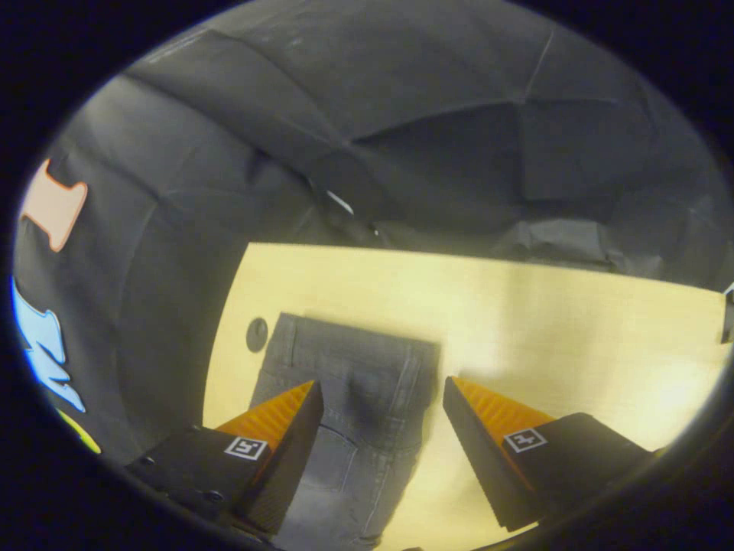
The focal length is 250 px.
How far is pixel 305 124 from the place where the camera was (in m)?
0.36

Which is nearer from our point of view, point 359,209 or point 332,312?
point 332,312

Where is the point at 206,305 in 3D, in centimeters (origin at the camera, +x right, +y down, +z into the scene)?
(-37.7, 7.7, 48.0)

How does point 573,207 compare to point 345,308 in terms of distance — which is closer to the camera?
point 345,308

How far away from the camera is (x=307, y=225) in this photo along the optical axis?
0.64 meters

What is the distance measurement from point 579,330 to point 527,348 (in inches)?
1.62

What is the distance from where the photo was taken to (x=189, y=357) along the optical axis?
0.44 meters

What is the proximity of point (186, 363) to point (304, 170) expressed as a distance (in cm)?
58.9

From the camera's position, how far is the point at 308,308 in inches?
10.05

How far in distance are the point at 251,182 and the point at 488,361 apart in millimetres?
575

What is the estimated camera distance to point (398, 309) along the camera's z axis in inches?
7.81

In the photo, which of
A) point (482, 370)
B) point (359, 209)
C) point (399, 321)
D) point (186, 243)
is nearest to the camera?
point (482, 370)

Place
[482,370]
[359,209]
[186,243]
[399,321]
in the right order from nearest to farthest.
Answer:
[482,370] → [399,321] → [186,243] → [359,209]

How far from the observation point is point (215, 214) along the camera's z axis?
450 millimetres

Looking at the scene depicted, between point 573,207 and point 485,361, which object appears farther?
point 573,207

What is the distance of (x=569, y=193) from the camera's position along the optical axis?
0.42 metres

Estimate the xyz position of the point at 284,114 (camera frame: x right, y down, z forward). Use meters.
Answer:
(-0.159, -0.340, 0.344)

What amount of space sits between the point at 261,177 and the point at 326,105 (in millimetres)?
249

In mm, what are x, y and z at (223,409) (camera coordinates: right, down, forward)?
(-239, 243, 293)

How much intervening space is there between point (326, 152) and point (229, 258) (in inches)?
13.42

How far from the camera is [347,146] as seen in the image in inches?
16.25

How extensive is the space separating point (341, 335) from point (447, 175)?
0.46 metres

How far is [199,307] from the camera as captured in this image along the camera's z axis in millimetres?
468
